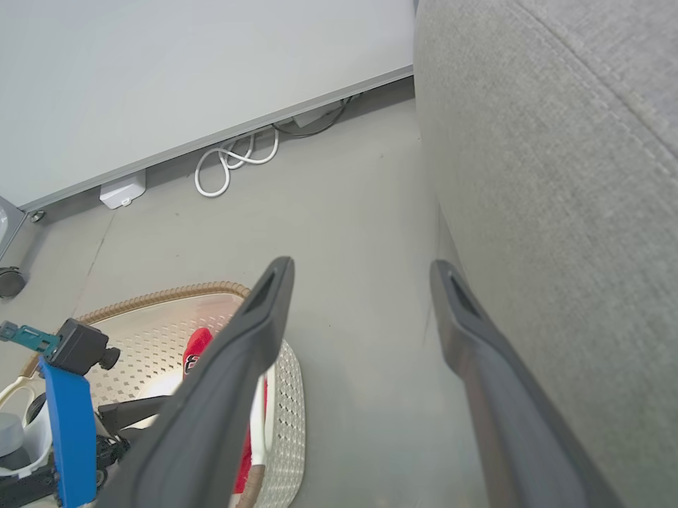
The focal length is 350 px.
1. camera to the surface at (209, 418) distance pls
0.063 m
2. depth of the surface at (319, 234)
0.568 m
3. What is the Euclidean distance between the surface at (44, 28) and the surface at (209, 418)?
0.717 m
4. I'm trying to figure out if the surface at (44, 28) or the surface at (441, 93) is closer to the camera. Which?
The surface at (441, 93)
5. Please tell me whether the surface at (593, 422) or the surface at (160, 120) is farther from the camera.
The surface at (160, 120)
6. What's the distance from my viewpoint to the surface at (607, 317)?
0.106 m
